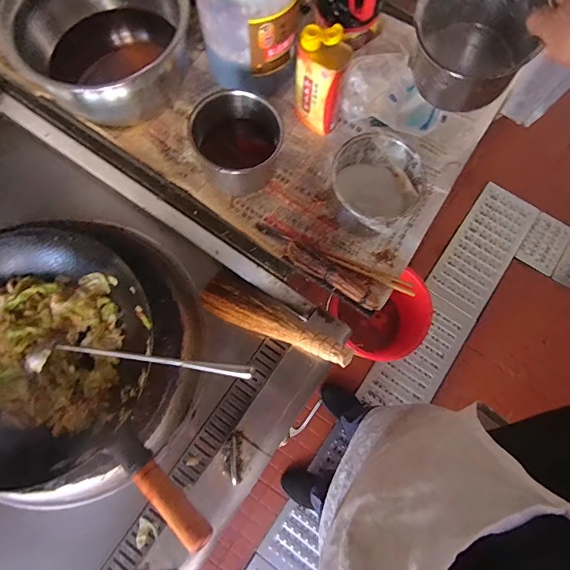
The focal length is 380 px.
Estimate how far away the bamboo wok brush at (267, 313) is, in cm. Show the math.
Edges: (205, 286), (350, 361)
Actual span parallel to the image plane ≈ 29.7 cm
Span in pixels = √((350 - 205)² + (361 - 286)²) = 163 px
Depth = focal length · actual span / span in pixels = 380 · 29.7 / 163 = 69.2 cm
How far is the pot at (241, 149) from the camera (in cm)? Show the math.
Edges: (236, 90), (236, 197)
Actual span parallel to the image plane ≈ 18.4 cm
Span in pixels = 197 - 90 = 107 px
Depth = focal length · actual span / span in pixels = 380 · 18.4 / 107 = 65.3 cm
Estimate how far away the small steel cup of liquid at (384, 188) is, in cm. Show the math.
Edges: (378, 127), (378, 234)
Actual span parallel to the image plane ≈ 18.2 cm
Span in pixels = 234 - 127 = 107 px
Depth = focal length · actual span / span in pixels = 380 · 18.2 / 107 = 64.6 cm
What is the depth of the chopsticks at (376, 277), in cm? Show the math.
Edges: (326, 255), (415, 291)
Actual span parallel to the image plane ≈ 16.6 cm
Span in pixels = √((415 - 326)² + (291 - 255)²) = 96 px
Depth = focal length · actual span / span in pixels = 380 · 16.6 / 96 = 65.7 cm
